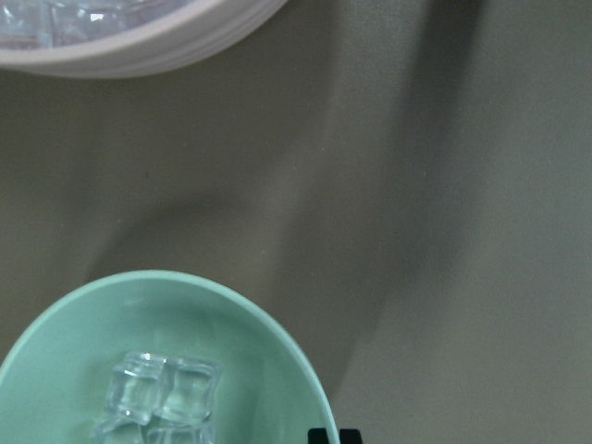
the depth at point (120, 342) in millimeters?
=> 179
Quick one: depth of point (516, 58) in millimeters?
=> 193
What distance separates point (527, 90) from the camera in millimeters?
=> 193
